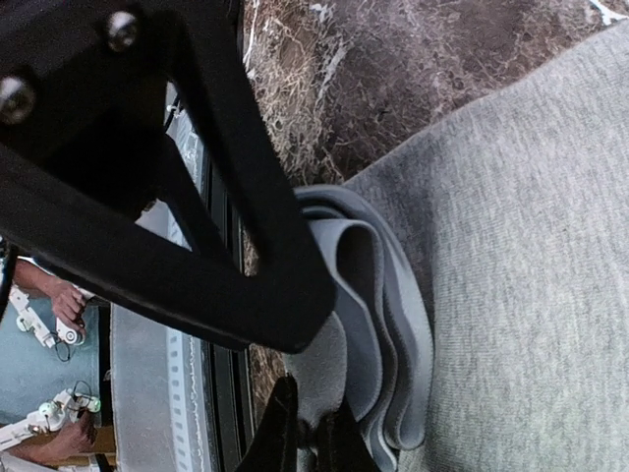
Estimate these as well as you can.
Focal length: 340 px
what is distance of the spot at pixel (375, 348) to the camera
A rough figure will do.
In camera coordinates, the spot at pixel (375, 348) has a depth of 0.08 m.

The spot at pixel (567, 47) — depth? A rough figure will do.
The spot at pixel (567, 47) appears at a camera distance of 0.06 m.

how far the spot at pixel (456, 310) from the spot at pixel (536, 107)
A rough figure will do.
The spot at pixel (536, 107) lies at a distance from the spot at pixel (456, 310) of about 0.05 m.

Find the distance between the spot at pixel (164, 452) and the camera. A rough figure will do.
The image puts the spot at pixel (164, 452) at a depth of 0.24 m.

Is the spot at pixel (150, 430) nearer than 0.5 m to the camera or not?
Yes.

Which one is closer up, the spot at pixel (536, 107) or the spot at pixel (409, 247)?
In the comparison between the spot at pixel (536, 107) and the spot at pixel (409, 247), the closer to the camera is the spot at pixel (536, 107).

Checking: how far is the spot at pixel (456, 310) from my camera right now? A rough figure will do.
In camera coordinates, the spot at pixel (456, 310) has a depth of 0.08 m.

For the log: distance between the spot at pixel (150, 430) and the spot at pixel (567, 47)? A rough figure will do.
The distance of the spot at pixel (150, 430) from the spot at pixel (567, 47) is about 0.39 m.

